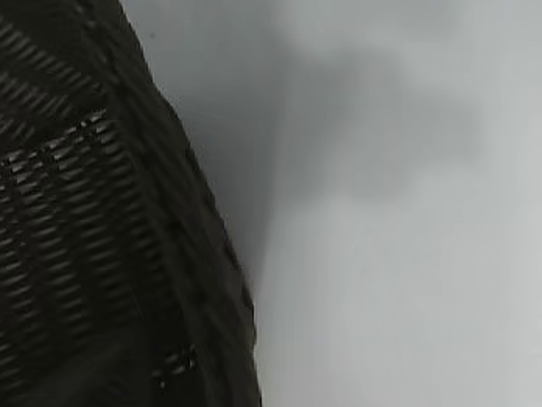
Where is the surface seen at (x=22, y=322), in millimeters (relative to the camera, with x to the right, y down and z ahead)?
(-106, 51, 359)

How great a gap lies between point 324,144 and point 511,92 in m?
0.079

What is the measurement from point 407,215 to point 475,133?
0.043 m

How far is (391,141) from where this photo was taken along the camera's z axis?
1.069 feet

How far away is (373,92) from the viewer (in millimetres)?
330

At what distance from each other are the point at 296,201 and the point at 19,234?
124mm

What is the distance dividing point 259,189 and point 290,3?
0.082m

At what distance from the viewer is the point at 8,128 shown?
1.177 feet

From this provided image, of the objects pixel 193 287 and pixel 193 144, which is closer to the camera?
pixel 193 287

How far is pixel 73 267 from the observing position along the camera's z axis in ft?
1.166

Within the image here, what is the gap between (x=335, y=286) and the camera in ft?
1.077

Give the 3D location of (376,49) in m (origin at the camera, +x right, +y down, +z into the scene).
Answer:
(0.044, -0.065, 0.332)

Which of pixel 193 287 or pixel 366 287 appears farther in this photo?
pixel 366 287

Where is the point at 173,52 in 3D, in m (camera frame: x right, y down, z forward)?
(-0.044, -0.068, 0.363)

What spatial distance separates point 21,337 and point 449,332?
0.600 feet

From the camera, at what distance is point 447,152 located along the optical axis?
31.8 centimetres

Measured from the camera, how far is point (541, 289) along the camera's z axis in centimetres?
30.1

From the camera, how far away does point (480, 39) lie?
318 mm

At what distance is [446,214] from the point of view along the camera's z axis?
1.036 ft

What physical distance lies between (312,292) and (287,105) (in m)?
0.081
